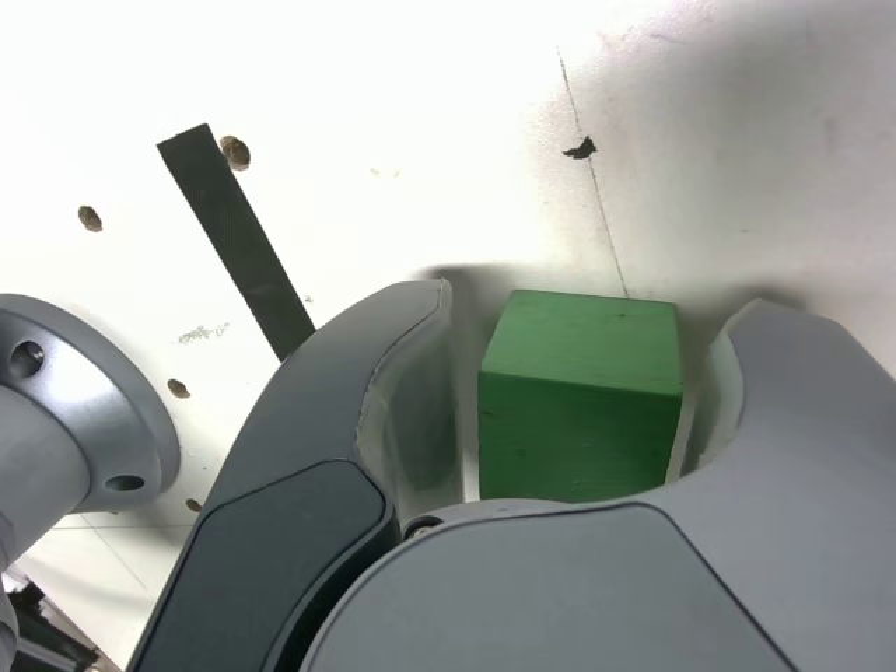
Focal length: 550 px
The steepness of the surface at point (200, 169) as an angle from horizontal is 0°.
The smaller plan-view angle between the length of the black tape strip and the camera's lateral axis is 68°.
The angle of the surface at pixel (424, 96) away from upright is 90°.
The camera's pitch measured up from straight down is 35°.
